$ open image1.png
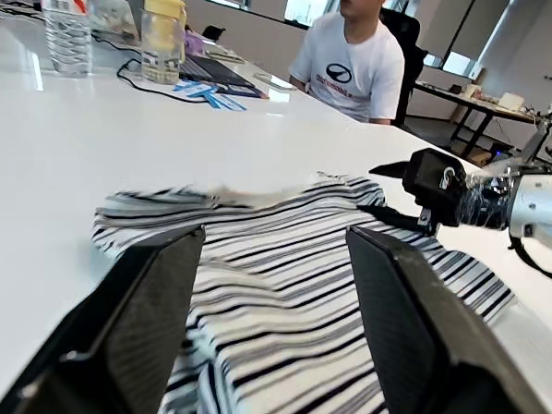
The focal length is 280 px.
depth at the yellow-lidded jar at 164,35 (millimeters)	593
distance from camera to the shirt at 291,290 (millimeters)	213
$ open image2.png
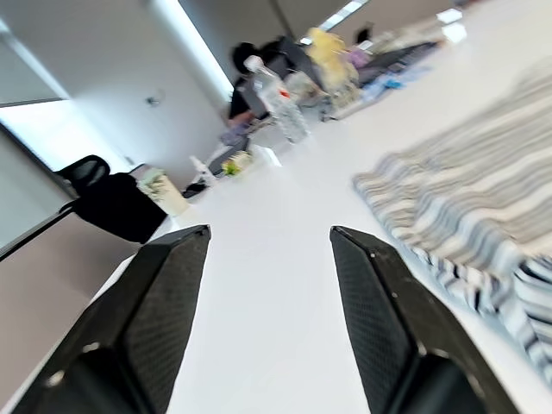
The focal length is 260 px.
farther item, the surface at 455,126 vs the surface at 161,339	surface at 455,126
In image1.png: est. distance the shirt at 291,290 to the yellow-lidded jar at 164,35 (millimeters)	608
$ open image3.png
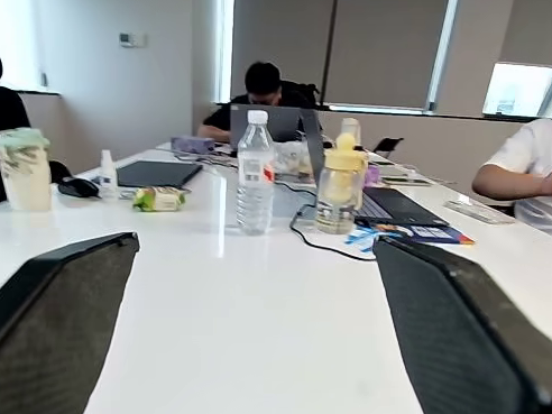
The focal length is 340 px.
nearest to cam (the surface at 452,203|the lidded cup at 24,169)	lidded cup at 24,169
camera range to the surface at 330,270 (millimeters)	544
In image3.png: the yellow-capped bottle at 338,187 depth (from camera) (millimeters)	672
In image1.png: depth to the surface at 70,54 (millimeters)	508
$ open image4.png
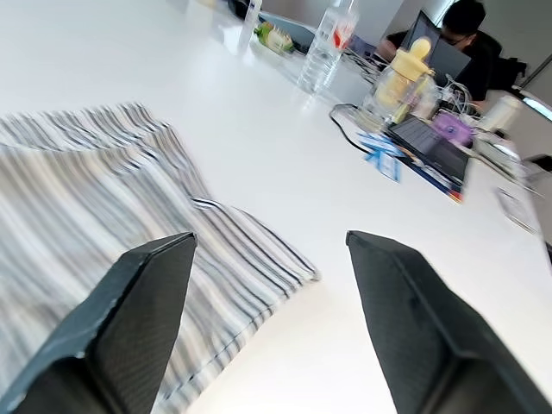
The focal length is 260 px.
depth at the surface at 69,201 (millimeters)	205
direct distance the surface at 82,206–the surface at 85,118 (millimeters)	112
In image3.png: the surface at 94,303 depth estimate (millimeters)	74
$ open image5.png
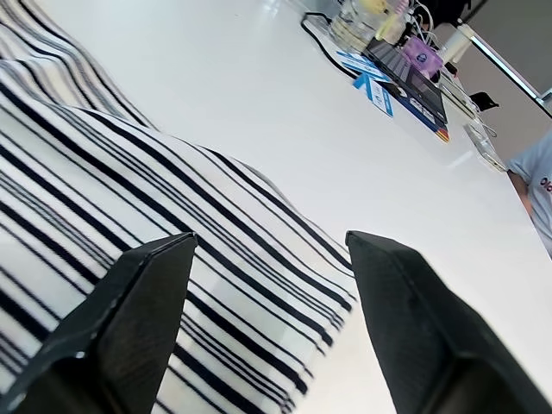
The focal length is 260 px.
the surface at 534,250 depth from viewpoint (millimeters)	443
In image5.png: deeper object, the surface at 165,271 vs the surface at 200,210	surface at 200,210
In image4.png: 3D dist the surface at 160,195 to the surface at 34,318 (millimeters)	126
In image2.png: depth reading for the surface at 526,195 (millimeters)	198
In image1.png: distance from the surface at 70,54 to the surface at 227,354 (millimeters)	597
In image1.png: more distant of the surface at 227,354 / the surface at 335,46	surface at 335,46
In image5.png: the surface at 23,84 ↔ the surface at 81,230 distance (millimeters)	86
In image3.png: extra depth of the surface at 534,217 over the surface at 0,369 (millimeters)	1100
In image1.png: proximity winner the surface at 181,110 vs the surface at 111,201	surface at 111,201
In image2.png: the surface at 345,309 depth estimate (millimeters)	88
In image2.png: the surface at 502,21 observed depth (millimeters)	529
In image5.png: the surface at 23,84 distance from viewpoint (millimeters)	126
